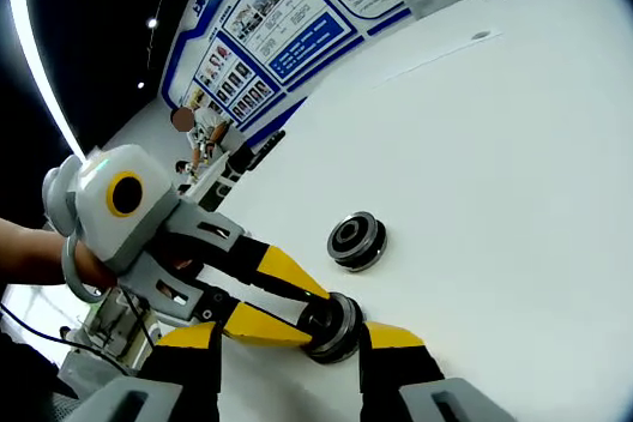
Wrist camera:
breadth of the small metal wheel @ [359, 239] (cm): 4.1
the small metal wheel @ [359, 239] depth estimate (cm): 16.6
